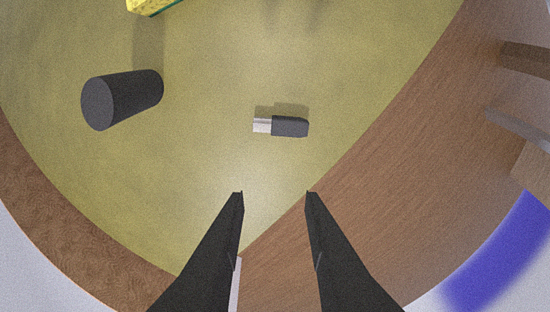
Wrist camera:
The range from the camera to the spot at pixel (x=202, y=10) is 123 mm.
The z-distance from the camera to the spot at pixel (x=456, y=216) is 1361 mm.
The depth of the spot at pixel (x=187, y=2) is 118 mm.
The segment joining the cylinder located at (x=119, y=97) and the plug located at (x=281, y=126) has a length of 120 mm.
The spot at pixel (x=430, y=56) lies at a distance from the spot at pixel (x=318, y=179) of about 1177 mm.
